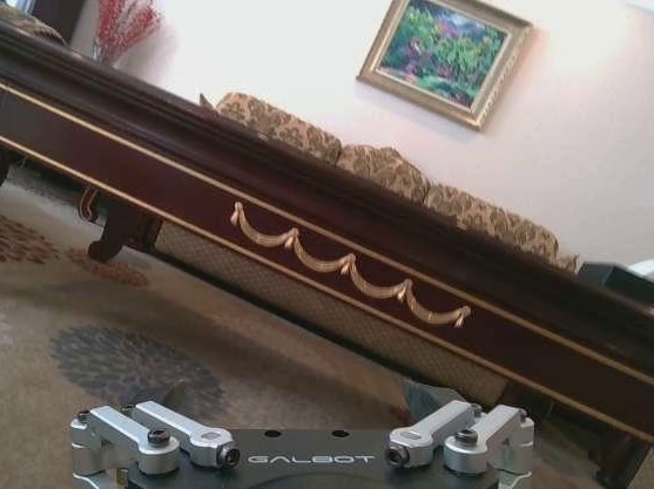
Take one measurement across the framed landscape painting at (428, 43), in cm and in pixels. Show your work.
Physical size ≈ 79.1 cm
Opposite edges: (381, 23), (506, 77)
Size in pixels = √((506 − 381)² + (77 − 23)²) = 136 px
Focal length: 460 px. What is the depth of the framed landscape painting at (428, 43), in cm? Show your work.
Depth = focal length × physical size ÷ size in pixels = 460 × 79.1 ÷ 136 = 267.5 cm
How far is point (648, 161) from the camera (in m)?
2.58
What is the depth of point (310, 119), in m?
2.80
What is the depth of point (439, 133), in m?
2.71
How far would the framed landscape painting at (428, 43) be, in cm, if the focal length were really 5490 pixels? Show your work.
Depth = focal length × physical size ÷ size in pixels = 5490 × 79.1 ÷ 136 = 3193.1 cm
